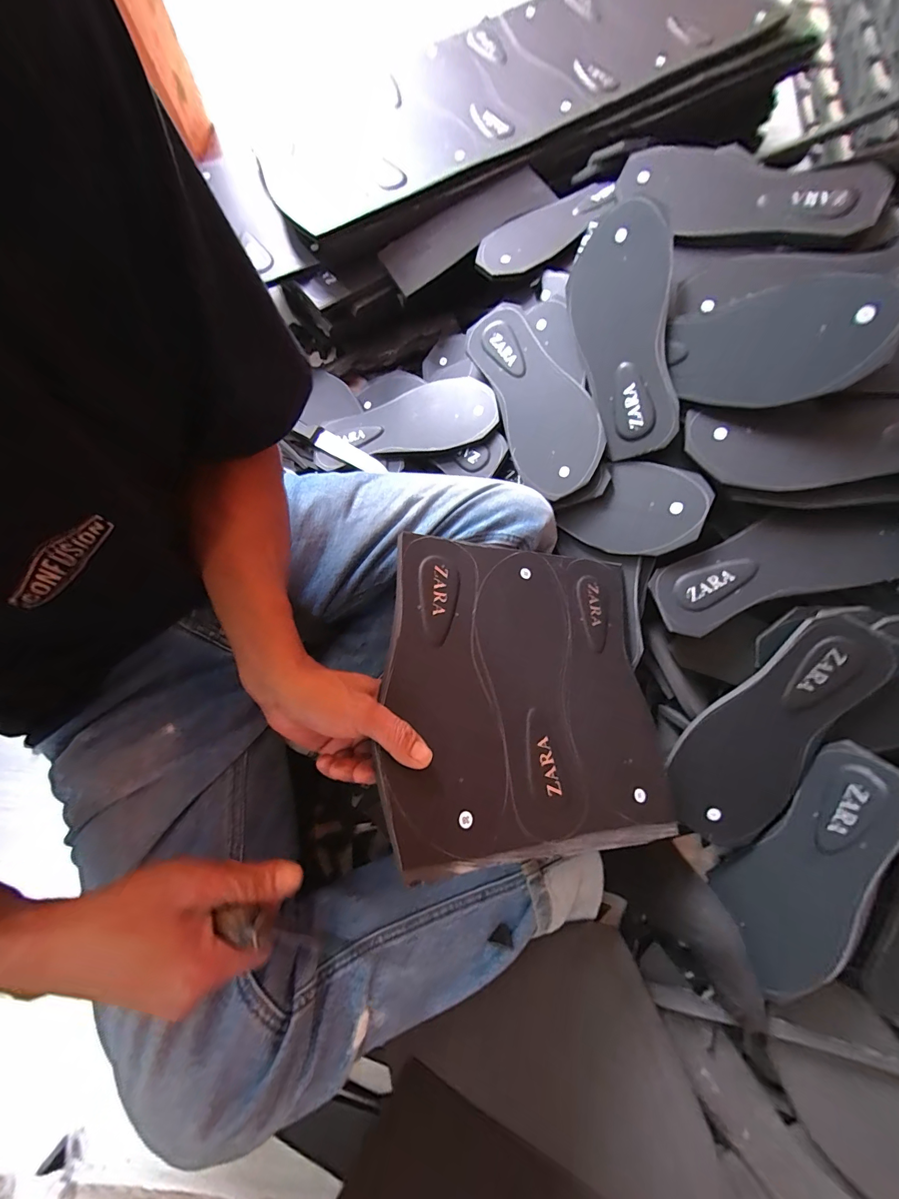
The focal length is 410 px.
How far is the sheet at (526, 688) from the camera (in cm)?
35.6
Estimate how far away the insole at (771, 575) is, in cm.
40.1
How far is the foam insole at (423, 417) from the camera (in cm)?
53.7
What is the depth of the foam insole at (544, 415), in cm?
48.3
